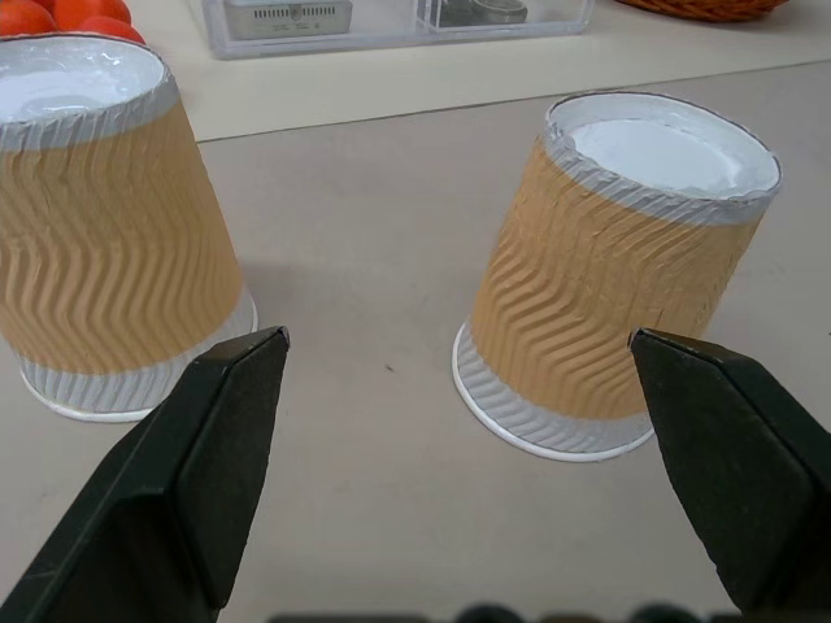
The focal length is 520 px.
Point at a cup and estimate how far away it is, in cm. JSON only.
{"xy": [122, 286], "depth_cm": 13.1}
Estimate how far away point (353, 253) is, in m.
0.213
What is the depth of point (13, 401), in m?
0.154
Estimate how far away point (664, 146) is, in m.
0.129
